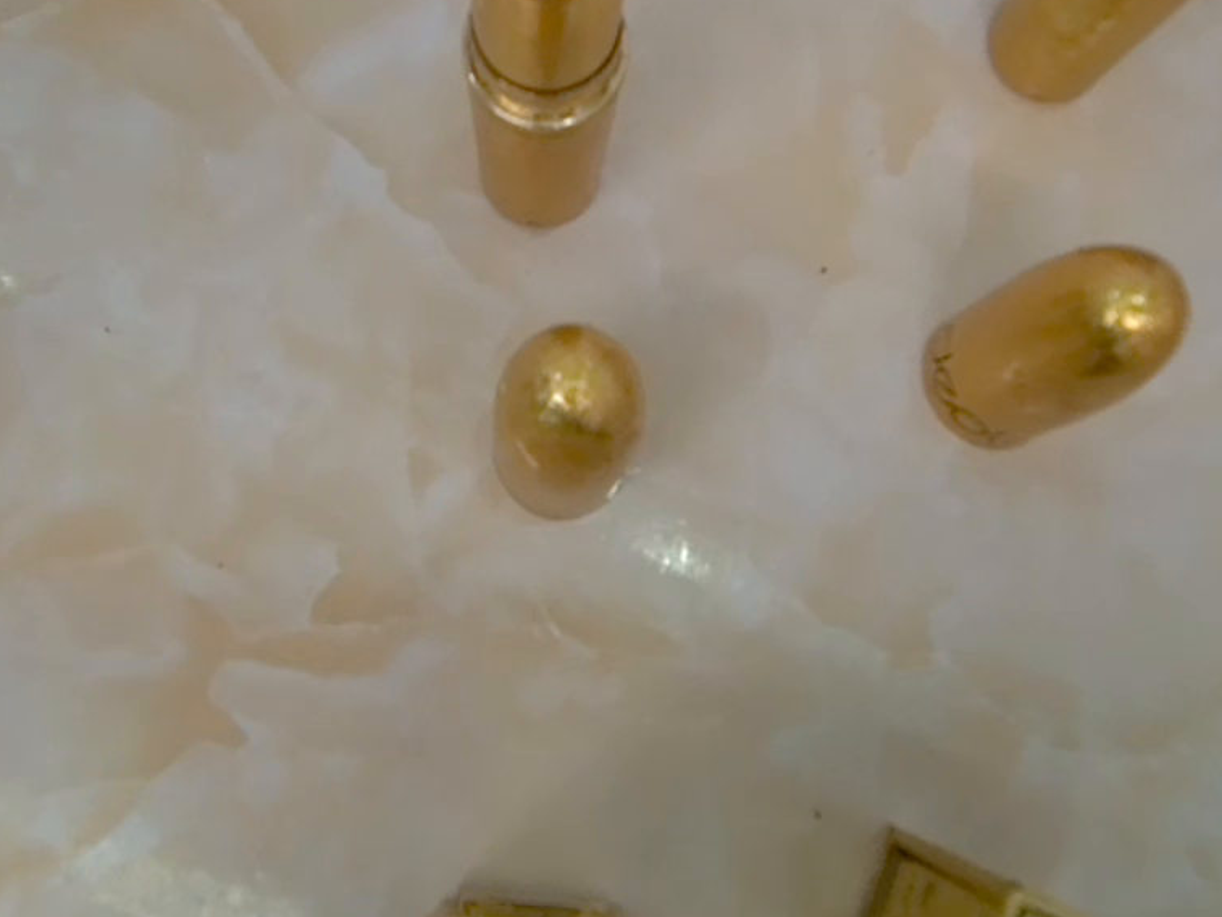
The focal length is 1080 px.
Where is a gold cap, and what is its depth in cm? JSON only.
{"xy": [1074, 328], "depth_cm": 12.3}
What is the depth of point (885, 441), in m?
0.154
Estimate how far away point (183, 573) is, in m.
0.149
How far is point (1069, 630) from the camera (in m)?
0.149
